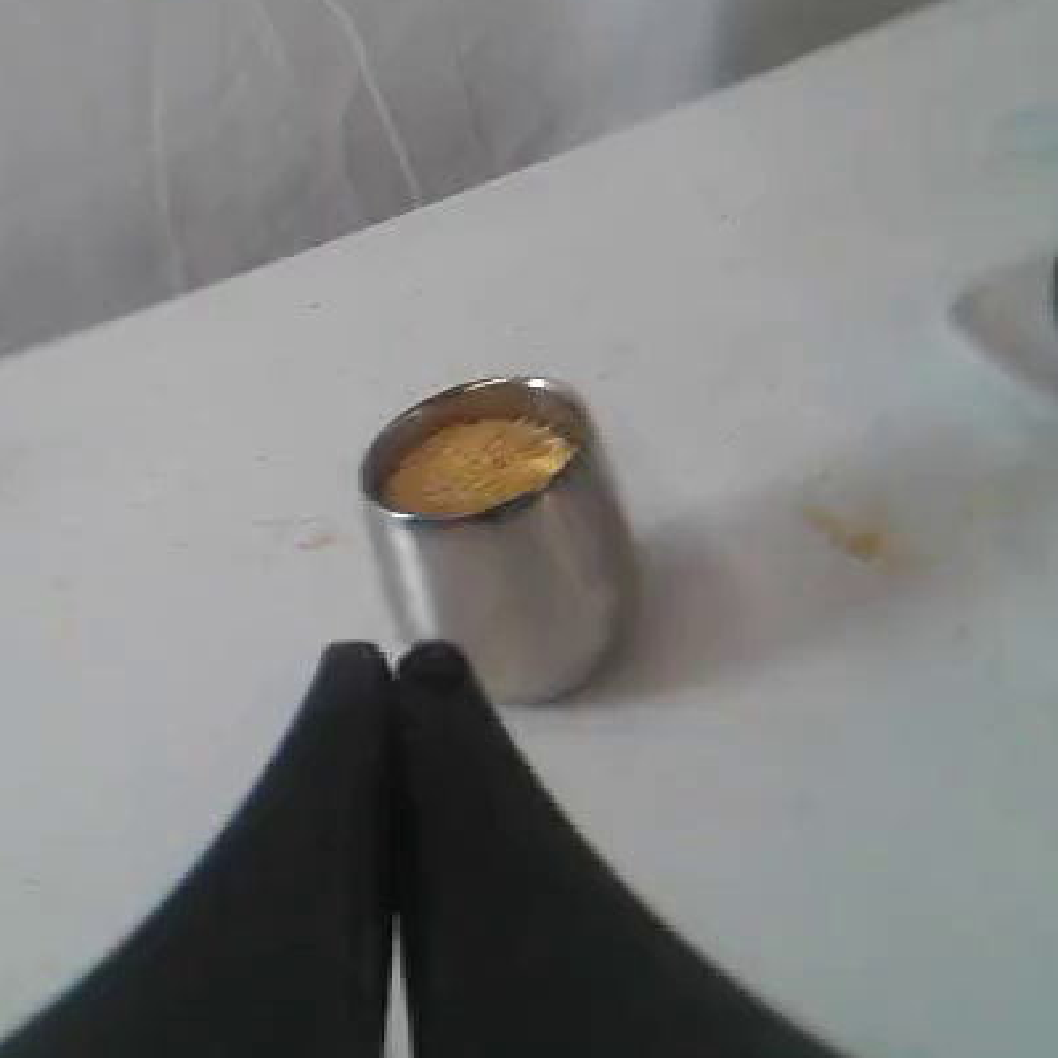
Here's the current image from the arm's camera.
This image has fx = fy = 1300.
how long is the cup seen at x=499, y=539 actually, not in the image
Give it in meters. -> I'd guess 0.096 m.
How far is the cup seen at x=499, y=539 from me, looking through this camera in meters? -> Around 0.330 m.
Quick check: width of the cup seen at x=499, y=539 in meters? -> About 0.067 m across.
